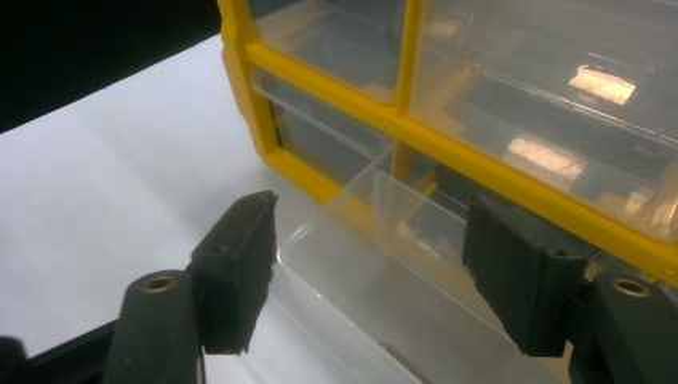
Which one is more distant from the lens: the yellow organizer near (336, 88) or point (112, 220)?
1: the yellow organizer near (336, 88) 2: point (112, 220)
2
Which one is more distant from the lens: point (111, 32) or point (496, 340)?
1: point (111, 32) 2: point (496, 340)
1
Which one is more distant from the lens: point (91, 76) or point (253, 104)?
1: point (253, 104) 2: point (91, 76)
2
What depth would a depth sensor at the camera report for point (456, 61)?
1: 22.8 cm 2: 14.0 cm
2
What distance separates point (675, 210) from the camera?
1: 11.4 cm 2: 45.0 cm 3: 28.5 cm 4: 18.1 cm
1
need distance the yellow organizer near (336, 88) to point (111, 32)
1: 35.5 cm 2: 19.8 cm
1
